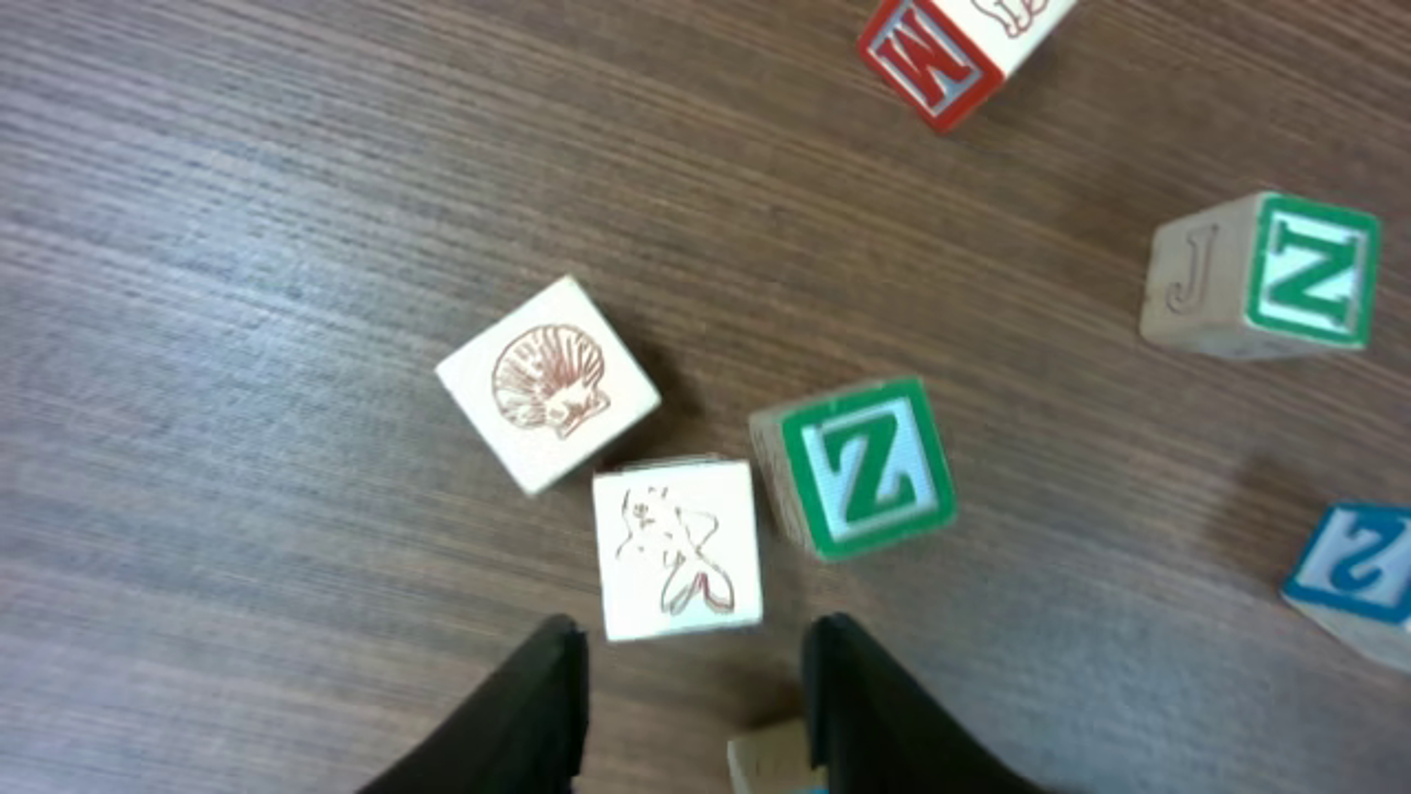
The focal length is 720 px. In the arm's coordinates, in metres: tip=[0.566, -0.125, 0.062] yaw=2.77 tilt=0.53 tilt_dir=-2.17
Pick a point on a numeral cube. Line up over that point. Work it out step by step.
Numeral cube: pixel (1262, 276)
Spot straight below the gripper: (675, 593)
Offset right in the image ≈ 0.121 m
Offset up in the image ≈ 0.063 m
Image right, in the arm's axes = (cos(yaw), sin(yaw)) = (cos(2.77), sin(2.77)) = (-0.932, 0.363)
Image up, in the arm's axes = (-sin(yaw), cos(yaw)) = (-0.363, -0.932)
Move = offset right × image right + offset up × image up = 0.121 × (-0.932, 0.363) + 0.063 × (-0.363, -0.932) = (-0.136, -0.015) m
New position = tip + move = (0.566, -0.125) + (-0.136, -0.015) = (0.430, -0.140) m
Distance to move = √((-0.136)² + (-0.015)²) = 0.137 m
Lined up to begin with (within 0.02 m)? 0.137 ≥ 0.02, so no
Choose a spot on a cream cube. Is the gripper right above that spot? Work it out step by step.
Cream cube: pixel (545, 382)
Spot straight below the gripper: (675, 593)
Offset right in the image ≈ -0.025 m
Offset up in the image ≈ 0.039 m
Image right, in the arm's axes = (cos(yaw), sin(yaw)) = (cos(2.77), sin(2.77)) = (-0.932, 0.363)
Image up, in the arm's axes = (-sin(yaw), cos(yaw)) = (-0.363, -0.932)
Move = offset right × image right + offset up × image up = -0.025 × (-0.932, 0.363) + 0.039 × (-0.363, -0.932) = (0.009, -0.045) m
New position = tip + move = (0.566, -0.125) + (0.009, -0.045) = (0.575, -0.170) m
Distance to move = √(0.009² + (-0.045)²) = 0.046 m
Lined up (within 0.02 m)? 0.046 ≥ 0.02, so no
